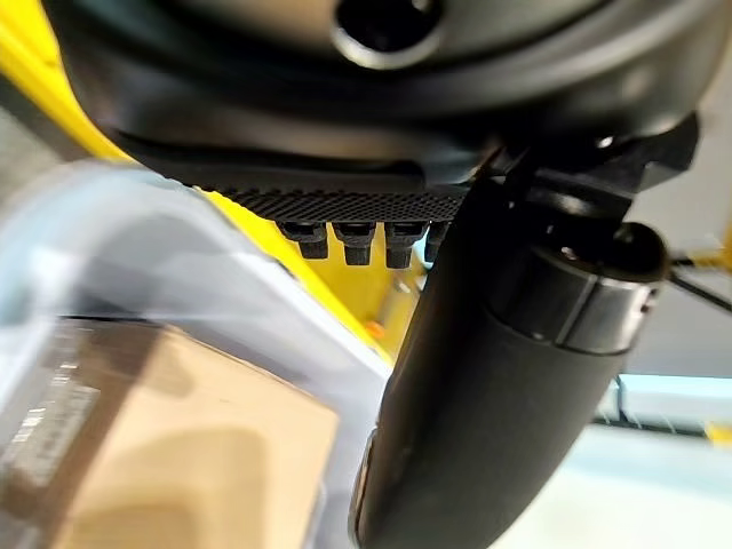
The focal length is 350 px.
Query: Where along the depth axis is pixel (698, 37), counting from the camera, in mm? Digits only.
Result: 36
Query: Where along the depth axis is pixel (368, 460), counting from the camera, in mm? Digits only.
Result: 84
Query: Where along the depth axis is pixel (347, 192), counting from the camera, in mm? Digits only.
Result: 67
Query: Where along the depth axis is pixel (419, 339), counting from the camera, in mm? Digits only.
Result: 67
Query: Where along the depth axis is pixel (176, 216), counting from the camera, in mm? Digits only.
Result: 191
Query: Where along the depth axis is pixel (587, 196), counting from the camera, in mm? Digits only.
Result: 50
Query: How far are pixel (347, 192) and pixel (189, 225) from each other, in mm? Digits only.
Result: 165
